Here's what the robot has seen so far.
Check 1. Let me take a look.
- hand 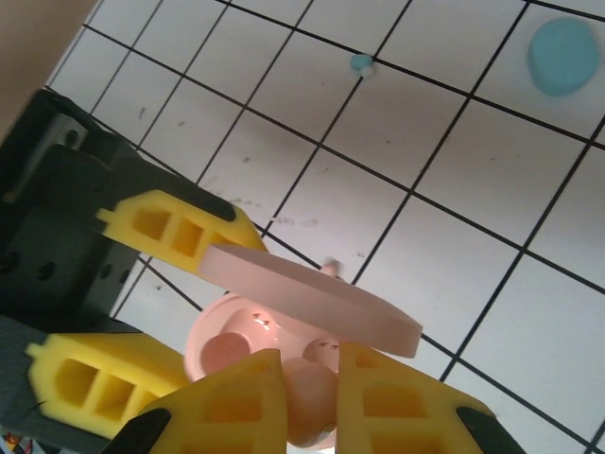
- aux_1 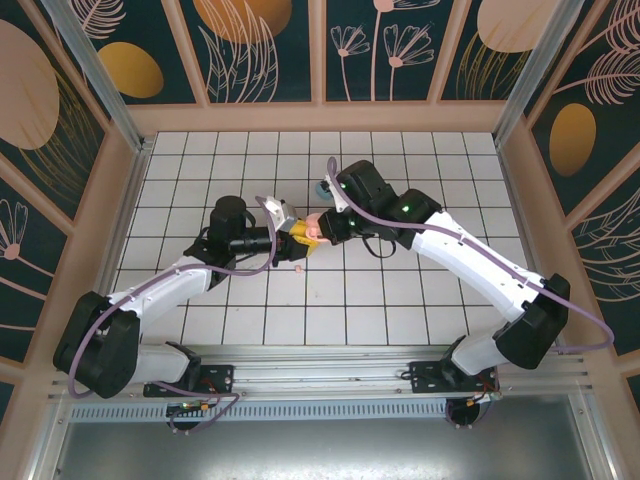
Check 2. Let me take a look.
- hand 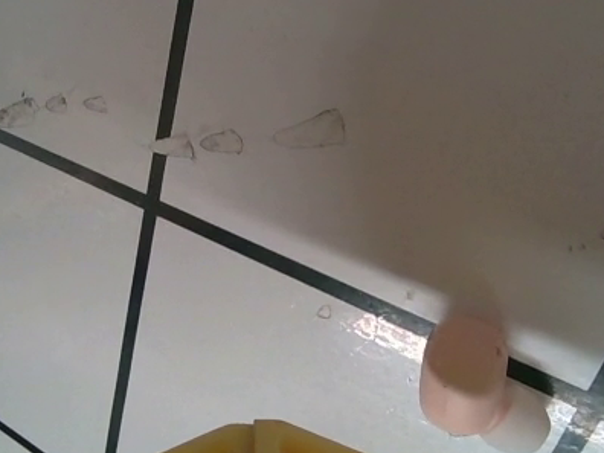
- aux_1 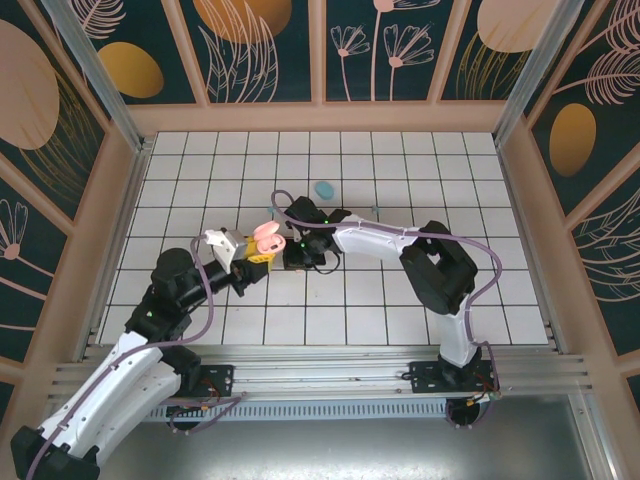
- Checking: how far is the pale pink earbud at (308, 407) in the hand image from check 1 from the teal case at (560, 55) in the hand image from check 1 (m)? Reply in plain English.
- It comes to 0.340 meters.
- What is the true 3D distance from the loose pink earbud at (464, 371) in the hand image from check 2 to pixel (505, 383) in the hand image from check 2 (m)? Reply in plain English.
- About 0.013 meters.
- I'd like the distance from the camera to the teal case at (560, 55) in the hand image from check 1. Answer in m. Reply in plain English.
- Looks like 0.289 meters.
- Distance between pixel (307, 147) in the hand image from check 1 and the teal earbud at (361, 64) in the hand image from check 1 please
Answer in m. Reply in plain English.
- Approximately 0.093 meters.
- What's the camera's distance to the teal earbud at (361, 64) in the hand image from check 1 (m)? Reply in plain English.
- Roughly 0.356 meters from the viewpoint.
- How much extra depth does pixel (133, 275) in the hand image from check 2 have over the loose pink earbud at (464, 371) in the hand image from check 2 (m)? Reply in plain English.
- 0.041 meters behind.
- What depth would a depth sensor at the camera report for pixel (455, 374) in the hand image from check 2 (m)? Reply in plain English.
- It's 0.108 meters away.
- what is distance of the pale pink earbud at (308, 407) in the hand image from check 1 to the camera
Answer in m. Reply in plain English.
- Depth: 0.076 meters.
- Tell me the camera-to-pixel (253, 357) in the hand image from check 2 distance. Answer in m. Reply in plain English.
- The camera is 0.141 meters from pixel (253, 357) in the hand image from check 2.
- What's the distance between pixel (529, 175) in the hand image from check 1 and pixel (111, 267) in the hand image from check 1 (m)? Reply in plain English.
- Estimated: 0.308 meters.
